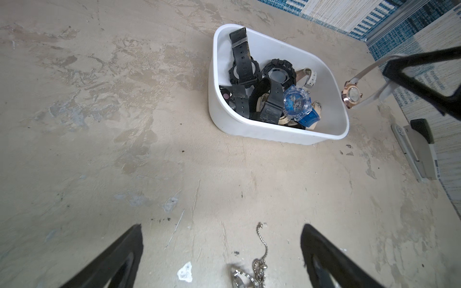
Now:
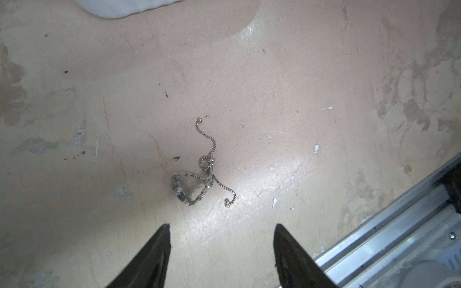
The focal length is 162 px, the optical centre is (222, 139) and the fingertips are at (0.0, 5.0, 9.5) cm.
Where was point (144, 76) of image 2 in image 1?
[231, 175]
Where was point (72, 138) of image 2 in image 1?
[165, 203]
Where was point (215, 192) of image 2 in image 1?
out of view
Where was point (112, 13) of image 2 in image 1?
[225, 130]
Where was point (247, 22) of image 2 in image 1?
[298, 166]
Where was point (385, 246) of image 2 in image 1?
out of view
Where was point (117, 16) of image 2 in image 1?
[228, 133]
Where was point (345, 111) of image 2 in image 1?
[354, 256]
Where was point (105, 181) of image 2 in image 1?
[175, 254]
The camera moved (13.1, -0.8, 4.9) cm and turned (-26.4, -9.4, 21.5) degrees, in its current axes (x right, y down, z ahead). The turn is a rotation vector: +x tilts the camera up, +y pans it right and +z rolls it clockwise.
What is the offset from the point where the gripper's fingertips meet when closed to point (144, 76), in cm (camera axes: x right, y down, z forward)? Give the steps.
Same point in image 1: (231, 175)
Lens distortion: small
Without the rotation = (231, 175) rotated by (26.4, 9.4, -21.5) degrees = (257, 89)
Parallax in x = 257 - 144 = 113 px
Pixels from centre = 257 - 222 = 35 px
Depth = (focal length × move right - pixels from centre × move ahead) / parallax = (162 × 13.1 - 35 × 4.9) / 113 = (2122.2 - 171.5) / 113 = 1950.7 / 113 = 17.3 cm
Right of the camera ≈ -8.3 cm
Down from the camera ≈ -6.3 cm
From the fingertips = (right, down, depth) - fingertips = (-8.3, -6.3, 17.3) - (0.0, 5.0, 9.5) = (-8.3, -11.3, 7.8) cm
Between the fingers? no
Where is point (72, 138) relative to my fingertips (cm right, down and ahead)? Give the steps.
Same point in image 1: (165, 203)
Lens distortion: small
Without the rotation = (165, 203) rotated by (26.4, 9.4, -21.5) degrees = (208, 136)
Parallax in x = 208 - 72 = 136 px
Pixels from centre = 208 - 222 = -14 px
Depth = (focal length × move right - pixels from centre × move ahead) / parallax = (162 × 13.1 - (-14) × 4.9) / 136 = (2122.2 - (-68.6)) / 136 = 2190.8 / 136 = 16.1 cm
Right of the camera = (x - centre x) × depth / focal length = (72 - 222) × 16.1 / 162 = -14.9 cm
Down from the camera = (y - centre y) × depth / focal length = (138 - 139) × 16.1 / 162 = -0.1 cm
From the fingertips = (right, down, depth) - fingertips = (-14.9, -0.1, 16.1) - (0.0, 5.0, 9.5) = (-14.9, -5.1, 6.6) cm
Between the fingers? no
